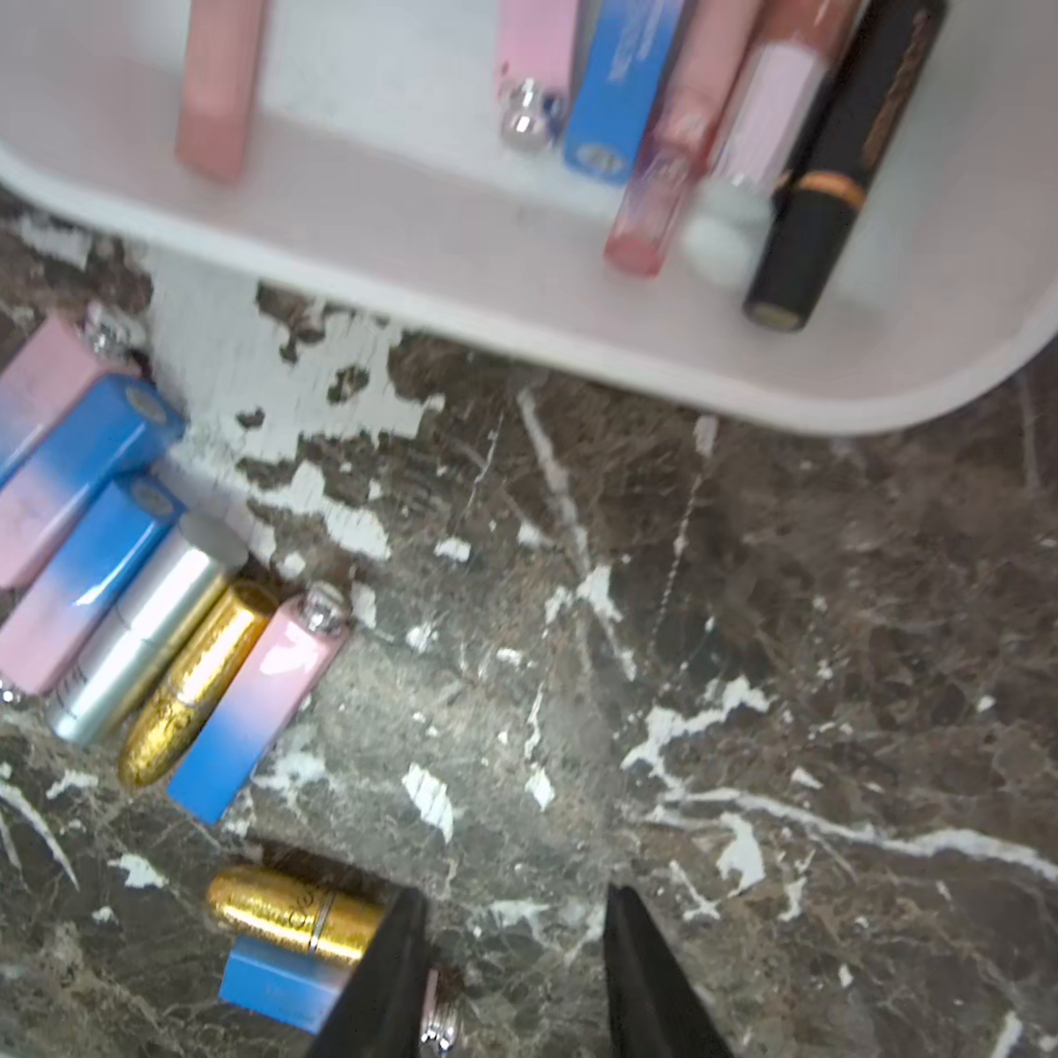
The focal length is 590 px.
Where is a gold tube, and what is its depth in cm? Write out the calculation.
Position in the image: (191, 689)
Edges: (129, 785), (257, 584)
Apparent span = √((257 − 129)² + (785 − 584)²) = 238 px
True span ≈ 7.4 cm
Depth = focal length × true span ÷ apparent span = 590 × 7.4 ÷ 238 = 18.3 cm
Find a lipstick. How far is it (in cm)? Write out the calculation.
Position in the image: (820, 207)
Edges: (810, 143), (875, 172)
Apparent span = √((875 − 810)² + (172 − 143)²) = 71 px
True span ≈ 1.8 cm
Depth = focal length × true span ÷ apparent span = 590 × 1.8 ÷ 71 = 15.0 cm
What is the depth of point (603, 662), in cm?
19.5
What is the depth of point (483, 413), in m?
0.186
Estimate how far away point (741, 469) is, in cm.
18.4
